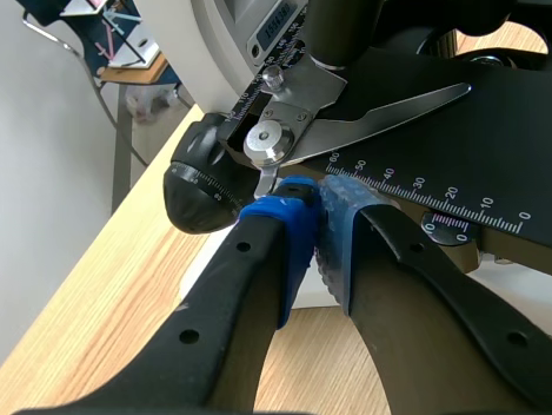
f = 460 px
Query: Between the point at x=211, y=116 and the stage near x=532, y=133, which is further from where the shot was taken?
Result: point at x=211, y=116
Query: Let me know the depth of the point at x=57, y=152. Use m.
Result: 1.249
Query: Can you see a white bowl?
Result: No
